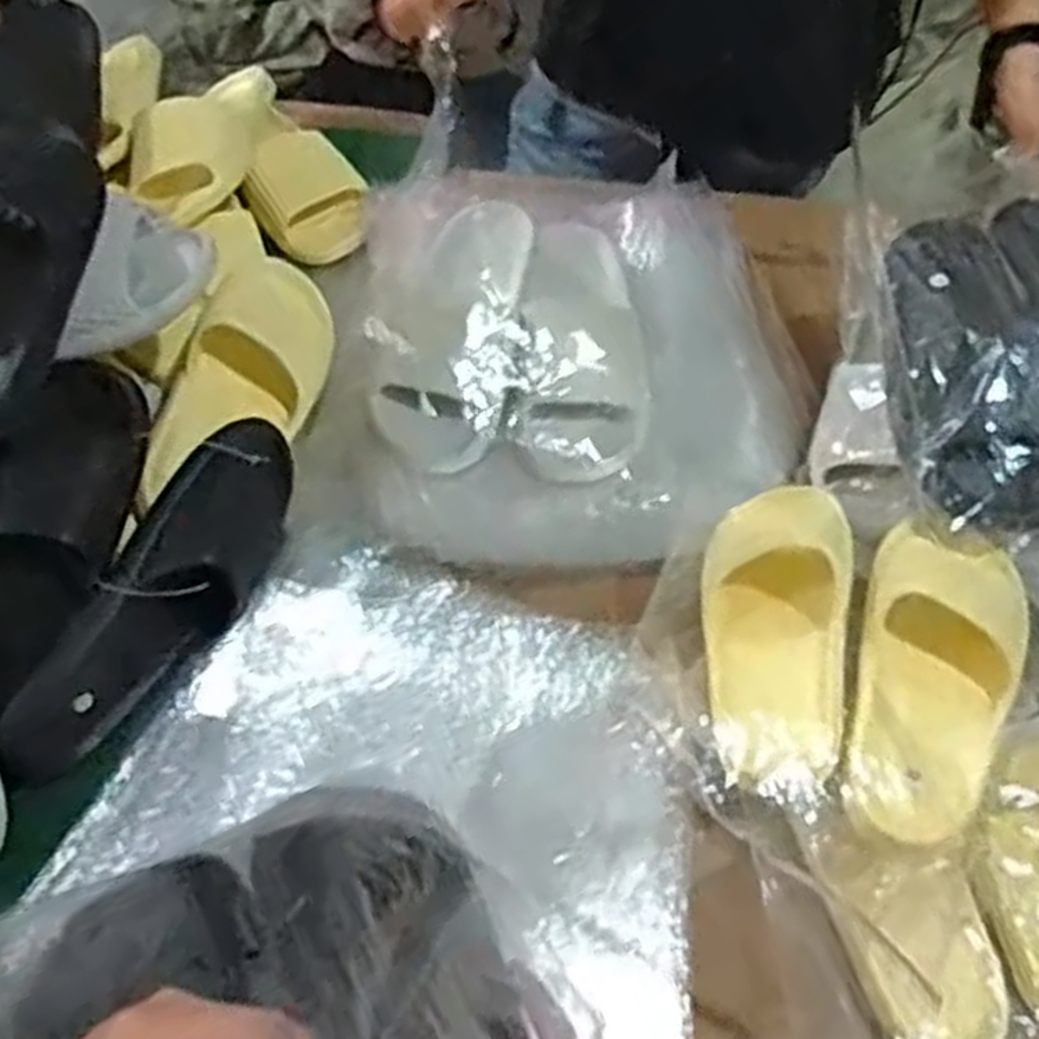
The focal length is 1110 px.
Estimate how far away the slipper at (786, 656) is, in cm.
78.8
